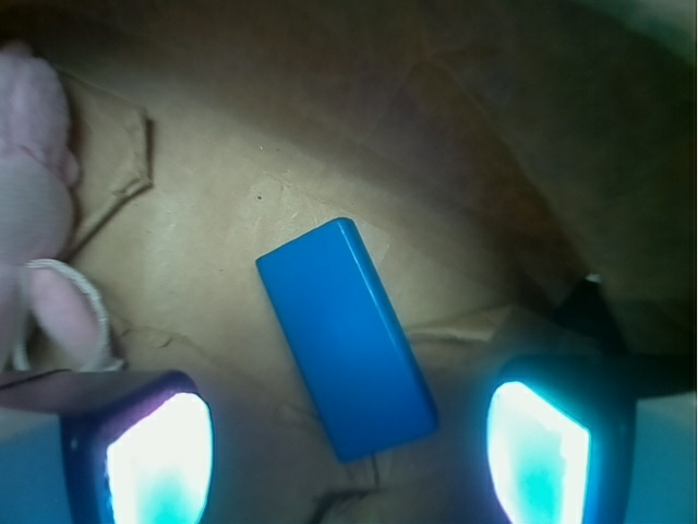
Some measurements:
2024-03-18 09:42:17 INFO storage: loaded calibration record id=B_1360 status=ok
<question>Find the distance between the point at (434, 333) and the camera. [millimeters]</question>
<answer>112 mm</answer>
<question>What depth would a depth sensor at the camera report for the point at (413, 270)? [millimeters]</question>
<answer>114 mm</answer>
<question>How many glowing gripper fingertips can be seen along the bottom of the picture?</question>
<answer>There are two glowing fingertips.</answer>
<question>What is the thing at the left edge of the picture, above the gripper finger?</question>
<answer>A pink soft toy</answer>
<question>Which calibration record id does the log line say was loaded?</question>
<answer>The loaded calibration record id is B_1360.</answer>
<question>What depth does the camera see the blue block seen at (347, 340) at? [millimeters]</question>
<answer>99 mm</answer>
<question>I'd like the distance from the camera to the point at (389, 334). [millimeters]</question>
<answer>97 mm</answer>
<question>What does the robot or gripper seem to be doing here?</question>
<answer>Reaching to pick something up</answer>
